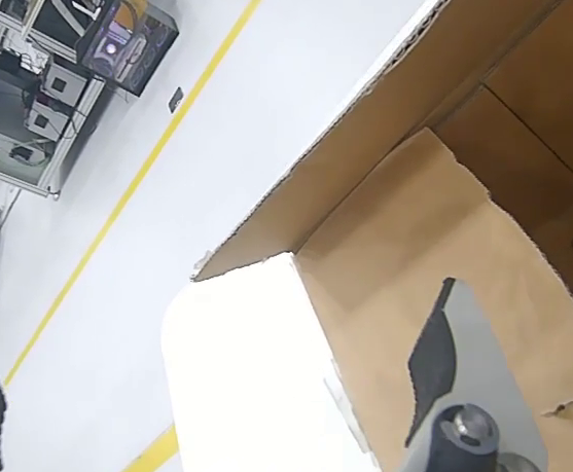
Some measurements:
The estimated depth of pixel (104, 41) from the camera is 8.7 ft.
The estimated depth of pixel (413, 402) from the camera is 0.8 ft.
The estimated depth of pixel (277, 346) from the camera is 1.8 ft.
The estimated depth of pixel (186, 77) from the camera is 8.1 ft.
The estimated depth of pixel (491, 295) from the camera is 0.8 ft.
